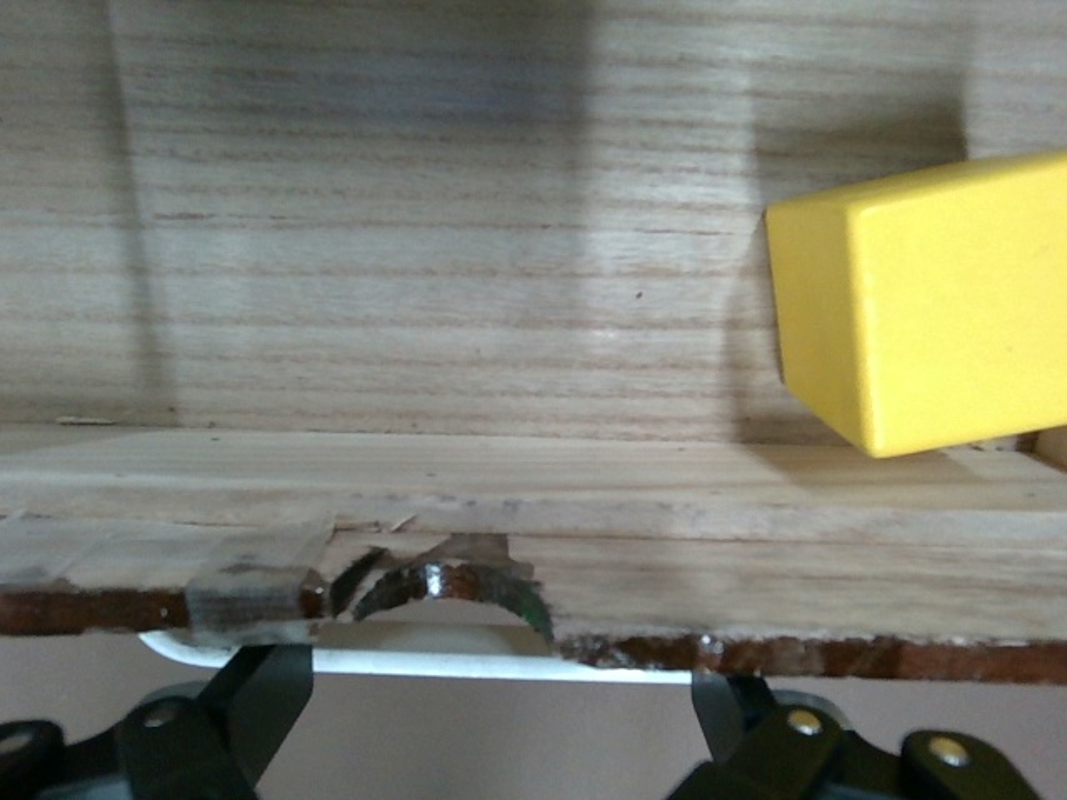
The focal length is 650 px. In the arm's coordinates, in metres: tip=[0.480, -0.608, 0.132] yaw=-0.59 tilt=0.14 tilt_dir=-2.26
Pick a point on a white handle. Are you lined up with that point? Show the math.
White handle: pixel (502, 662)
Going straight down, the gripper lands at: (498, 651)
Gap right in the image: about 0.002 m
Gap up in the image: about 0.001 m
Image right, in the arm's axes = (cos(yaw), sin(yaw)) = (cos(-0.59), sin(-0.59)) = (0.831, -0.556)
Image up, in the arm's axes = (-sin(yaw), cos(yaw)) = (0.556, 0.831)
Move = gap right * image right + gap up * image up = 0.002 * (0.831, -0.556) + 0.001 * (0.556, 0.831) = (0.002, 0.000) m
Target = tip + move = (0.480, -0.608) + (0.002, 0.000) = (0.482, -0.608) m
Distance to move = sqrt(0.002^2 + 0.000^2) = 0.002 m
Lined up (within 0.02 m)? 0.002 < 0.02, so yes
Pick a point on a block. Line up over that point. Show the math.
Block: pixel (926, 317)
Going straight down, the gripper lands at: (498, 651)
Gap right in the image: about 0.082 m
Gap up in the image: about 0.086 m
Image right, in the arm's axes = (cos(yaw), sin(yaw)) = (cos(-0.59), sin(-0.59)) = (0.831, -0.556)
Image up, in the arm's axes = (-sin(yaw), cos(yaw)) = (0.556, 0.831)
Move = gap right * image right + gap up * image up = 0.082 * (0.831, -0.556) + 0.086 * (0.556, 0.831) = (0.116, 0.026) m
Target = tip + move = (0.480, -0.608) + (0.116, 0.026) = (0.596, -0.582) m
Distance to move = sqrt(0.116^2 + 0.026^2) = 0.119 m
Lined up already (within 0.02 m)? 0.119 >= 0.02, so no
